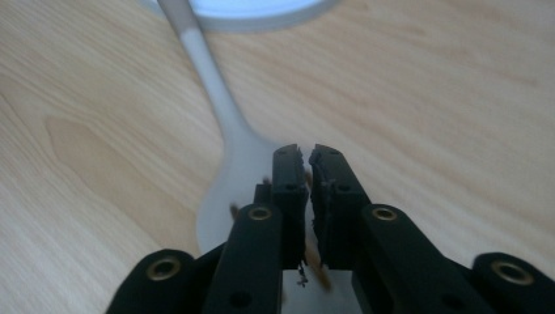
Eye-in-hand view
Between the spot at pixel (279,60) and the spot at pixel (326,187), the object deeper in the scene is the spot at pixel (279,60).
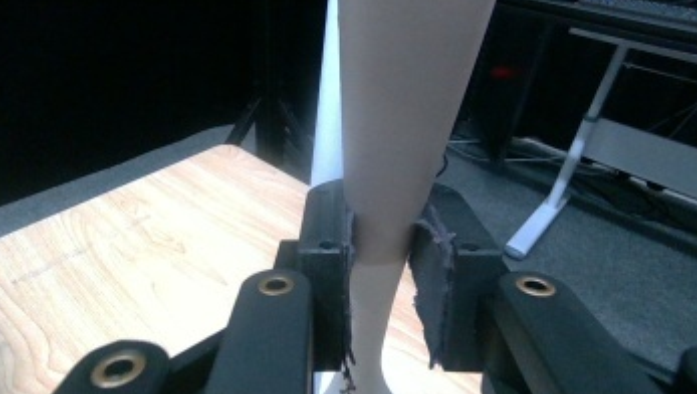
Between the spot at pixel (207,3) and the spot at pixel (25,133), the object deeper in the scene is the spot at pixel (207,3).
